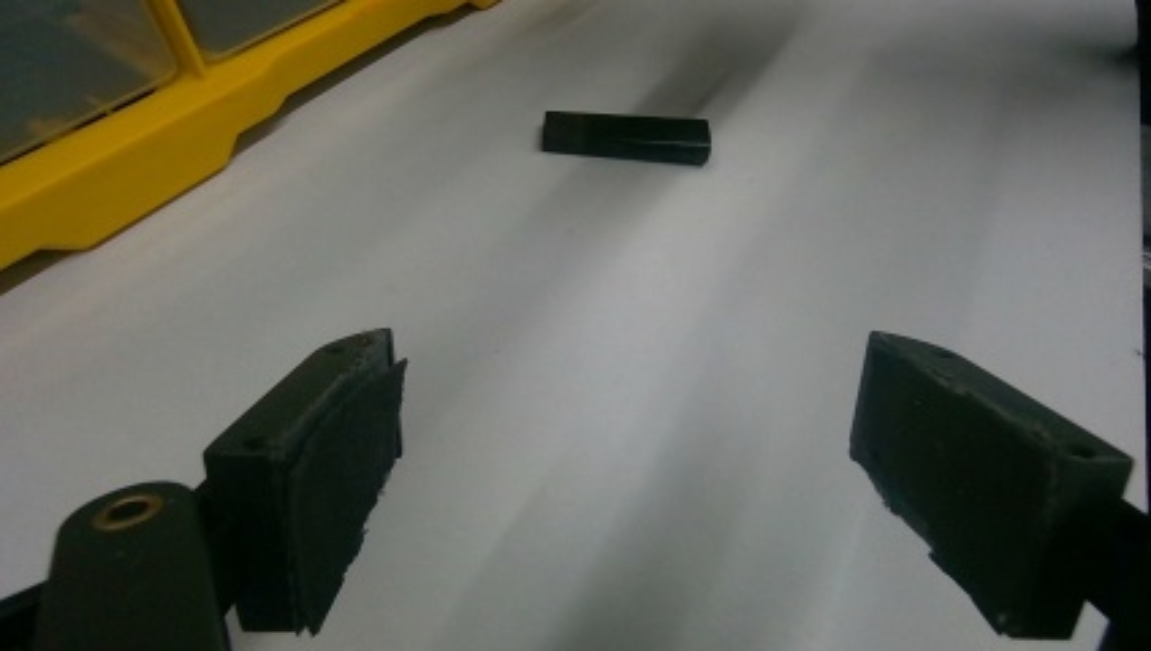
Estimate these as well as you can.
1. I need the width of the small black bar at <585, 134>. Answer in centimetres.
About 1.6 centimetres.
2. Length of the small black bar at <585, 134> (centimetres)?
About 6.0 centimetres.
